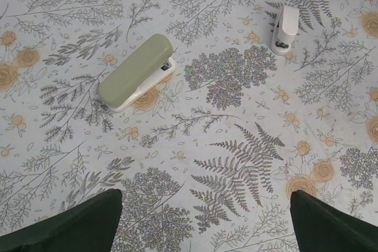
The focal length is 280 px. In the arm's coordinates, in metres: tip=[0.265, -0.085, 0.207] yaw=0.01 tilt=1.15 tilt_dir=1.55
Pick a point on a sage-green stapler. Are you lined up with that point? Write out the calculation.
Sage-green stapler: pixel (137, 71)
Spot straight below the gripper: (194, 218)
Offset right in the image ≈ -0.069 m
Offset up in the image ≈ 0.164 m
Image right, in the arm's axes = (cos(yaw), sin(yaw)) = (cos(0.01), sin(0.01)) = (1.000, 0.010)
Image up, in the arm's axes = (-sin(yaw), cos(yaw)) = (-0.010, 1.000)
Move = offset right × image right + offset up × image up = -0.069 × (1.000, 0.010) + 0.164 × (-0.010, 1.000) = (-0.071, 0.163) m
New position = tip + move = (0.265, -0.085) + (-0.071, 0.163) = (0.194, 0.078) m
Length of the move = √((-0.071)² + 0.163²) = 0.178 m
Lined up (within 0.02 m)? 0.178 ≥ 0.02, so no
